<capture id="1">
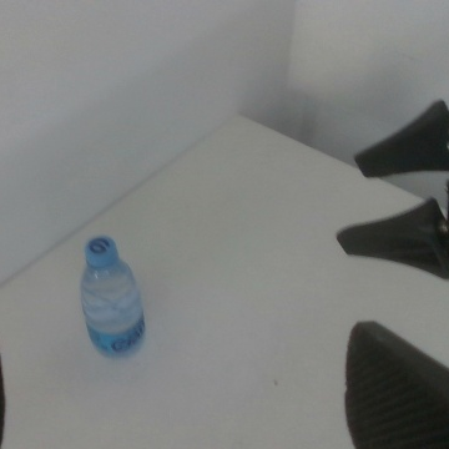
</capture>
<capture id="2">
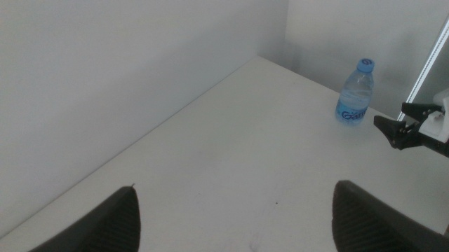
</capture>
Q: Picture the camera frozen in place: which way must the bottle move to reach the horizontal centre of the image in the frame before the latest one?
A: right
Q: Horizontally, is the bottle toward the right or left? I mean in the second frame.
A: right
